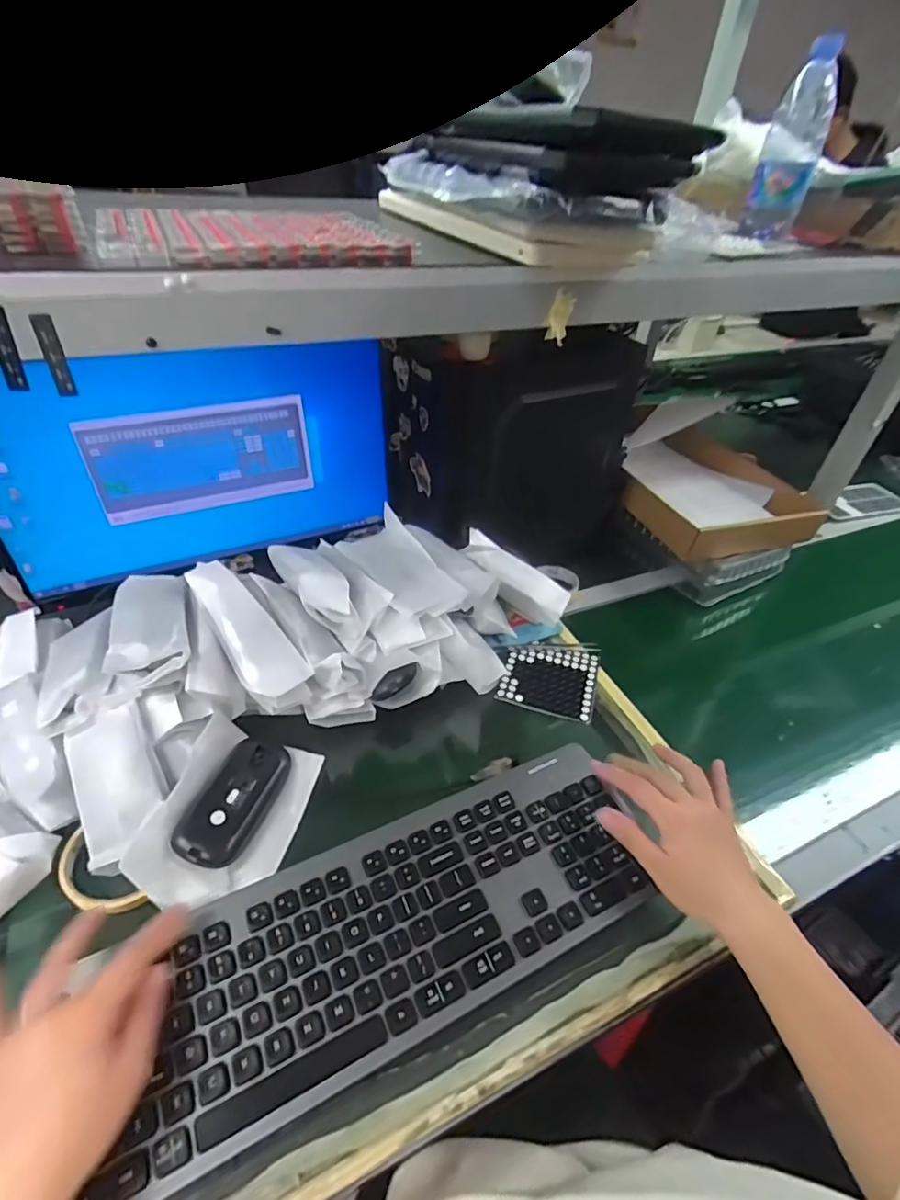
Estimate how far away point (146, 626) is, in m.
0.467
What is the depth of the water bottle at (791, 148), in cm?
64.5
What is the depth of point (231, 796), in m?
0.432
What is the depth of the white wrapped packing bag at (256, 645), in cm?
48.5
